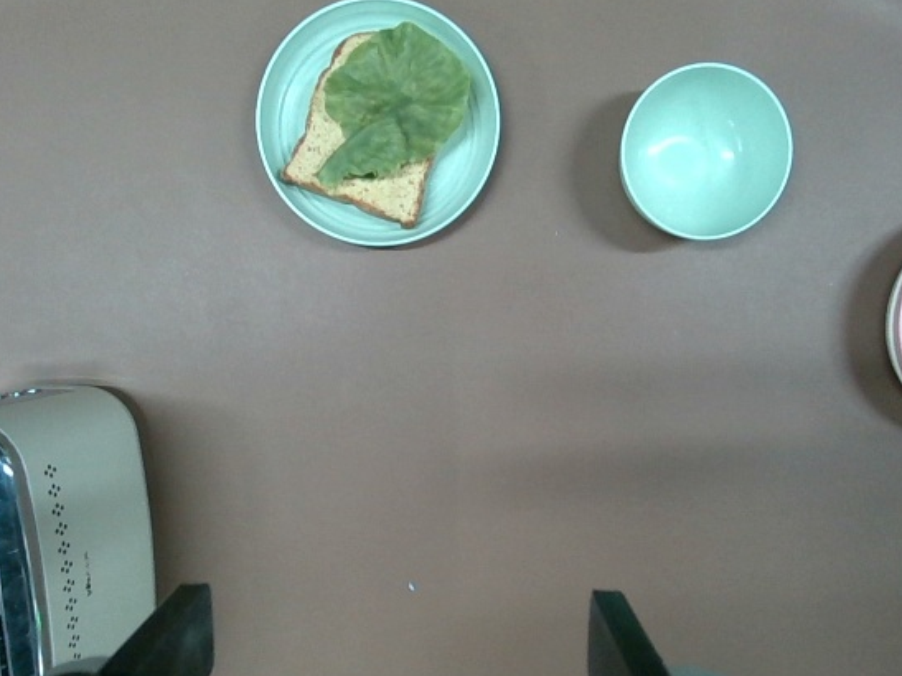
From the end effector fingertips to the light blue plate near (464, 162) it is 45 centimeters.
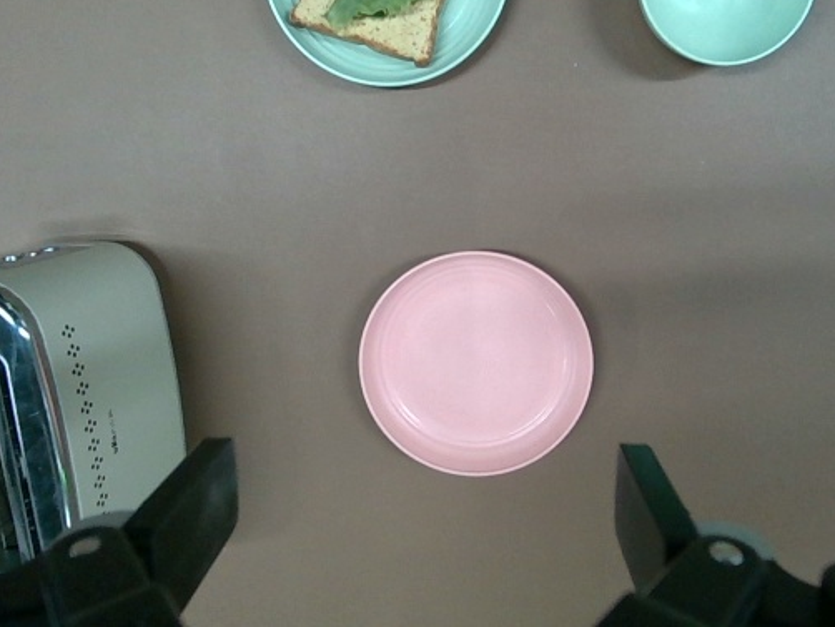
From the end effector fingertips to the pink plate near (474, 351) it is 40 centimeters.
